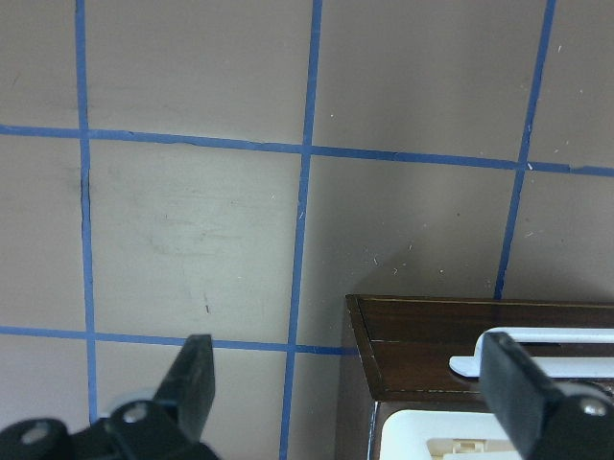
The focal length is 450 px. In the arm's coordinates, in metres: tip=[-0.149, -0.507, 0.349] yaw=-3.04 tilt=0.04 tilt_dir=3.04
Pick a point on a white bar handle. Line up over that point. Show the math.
White bar handle: at (572, 368)
Spot straight below the gripper: (320, 197)
Error right in the image: about 0.210 m
Error up in the image: about -0.131 m
Image right, in the arm's axes = (cos(yaw), sin(yaw)) = (cos(-3.04), sin(-3.04)) = (-0.995, -0.101)
Image up, in the arm's axes = (-sin(yaw), cos(yaw)) = (0.101, -0.995)
Move = error right * image right + error up * image up = 0.210 * (-0.995, -0.101) + (-0.131) * (0.101, -0.995) = (-0.222, 0.109) m
Target = tip + move = (-0.149, -0.507) + (-0.222, 0.109) = (-0.371, -0.398) m
Length of the move = sqrt((-0.222)^2 + 0.109^2) = 0.247 m
Lined up before moving (within 0.02 m)? 0.247 >= 0.02, so no
